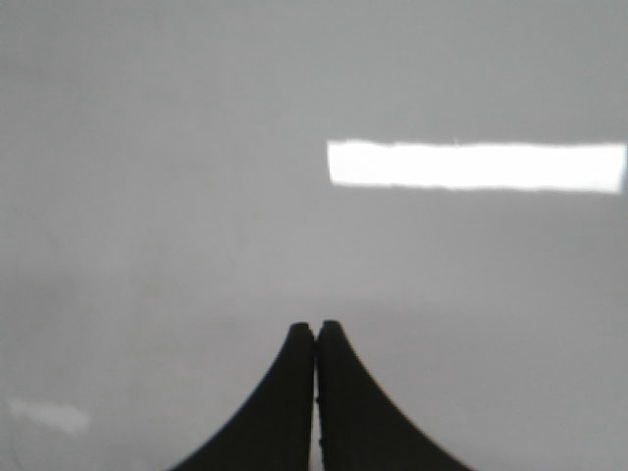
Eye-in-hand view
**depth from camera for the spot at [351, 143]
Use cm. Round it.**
Somewhere near 22cm.

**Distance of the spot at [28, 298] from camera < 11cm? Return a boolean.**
False

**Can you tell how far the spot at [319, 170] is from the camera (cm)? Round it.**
The spot at [319, 170] sits about 22cm away.

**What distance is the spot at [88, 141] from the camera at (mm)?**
The depth is 250mm.

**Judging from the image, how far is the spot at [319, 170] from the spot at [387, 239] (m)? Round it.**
Just about 0.05m.

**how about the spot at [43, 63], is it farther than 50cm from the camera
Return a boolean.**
False

